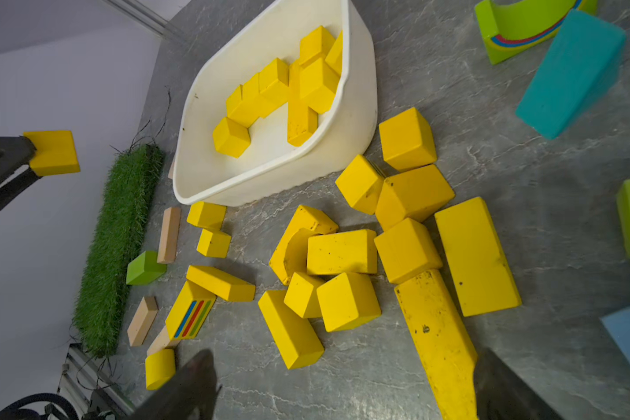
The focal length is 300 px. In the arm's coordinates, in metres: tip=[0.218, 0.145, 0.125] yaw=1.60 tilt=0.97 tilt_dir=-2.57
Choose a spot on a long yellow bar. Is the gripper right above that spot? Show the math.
Long yellow bar: at (439, 346)
Where the gripper would land: (448, 342)
Gap right in the image ≈ -0.005 m
Gap up in the image ≈ -0.002 m
Image right, in the arm's axes = (cos(yaw), sin(yaw)) = (cos(1.60), sin(1.60)) = (-0.029, 1.000)
Image up, in the arm's axes = (-sin(yaw), cos(yaw)) = (-1.000, -0.029)
Move = gap right · image right + gap up · image up = -0.005 · (-0.029, 1.000) + (-0.002) · (-1.000, -0.029) = (0.002, -0.005) m
New position = tip + move = (0.218, 0.145) + (0.002, -0.005) = (0.220, 0.140) m
Length of the move = √(0.002² + (-0.005)²) = 0.005 m
Lined up (within 0.02 m)? 0.005 < 0.02, so yes
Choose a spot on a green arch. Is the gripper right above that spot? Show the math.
Green arch: at (535, 21)
Where the gripper would land: (448, 342)
Gap right in the image ≈ 0.072 m
Gap up in the image ≈ 0.177 m
Image right, in the arm's axes = (cos(yaw), sin(yaw)) = (cos(1.60), sin(1.60)) = (-0.029, 1.000)
Image up, in the arm's axes = (-sin(yaw), cos(yaw)) = (-1.000, -0.029)
Move = gap right · image right + gap up · image up = 0.072 · (-0.029, 1.000) + 0.177 · (-1.000, -0.029) = (-0.179, 0.067) m
New position = tip + move = (0.218, 0.145) + (-0.179, 0.067) = (0.039, 0.212) m
Length of the move = √((-0.179)² + 0.067²) = 0.191 m
Lined up (within 0.02 m)? 0.191 ≥ 0.02, so no
